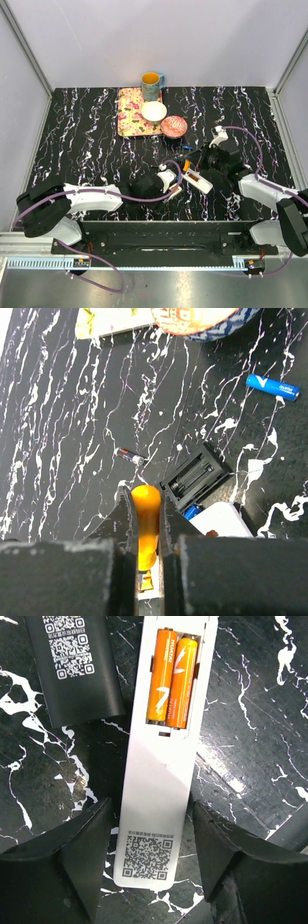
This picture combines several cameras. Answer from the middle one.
<question>Work out how far the screwdriver at column 146, row 523 is from the black remote at column 195, row 478.
(A) 0.12 meters (B) 0.25 meters (C) 0.06 meters (D) 0.52 meters</question>
<answer>A</answer>
<question>How far does the spot at pixel column 67, row 466 sit from the blue battery at column 273, row 387?
(A) 0.30 meters (B) 0.16 meters</question>
<answer>A</answer>
<question>Not the pixel distance, the real one: how far is the spot at pixel column 270, row 406 from the spot at pixel column 163, row 344?
(A) 0.33 meters (B) 1.57 meters (C) 0.15 meters (D) 0.72 meters</question>
<answer>C</answer>
<question>Estimate the true distance between the spot at pixel column 296, row 410 and the spot at pixel column 176, row 457.
(A) 0.25 meters (B) 0.12 meters (C) 0.02 meters (D) 0.05 meters</question>
<answer>B</answer>
<question>Which is more close to camera, the blue battery at column 273, row 387 or the screwdriver at column 146, row 523?
(A) the screwdriver (B) the blue battery</question>
<answer>A</answer>
